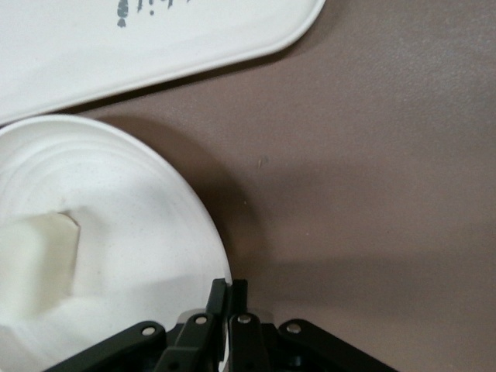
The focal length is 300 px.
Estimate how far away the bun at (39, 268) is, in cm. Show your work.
Physical span ≈ 6.2 cm
Opposite edges: (39, 215), (39, 315)
Span in pixels = 315 - 215 = 100 px
Depth = focal length × physical span / span in pixels = 300 × 6.2 / 100 = 18.6 cm
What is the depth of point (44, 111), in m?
0.185
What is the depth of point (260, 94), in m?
0.156
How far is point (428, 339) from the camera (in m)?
0.155
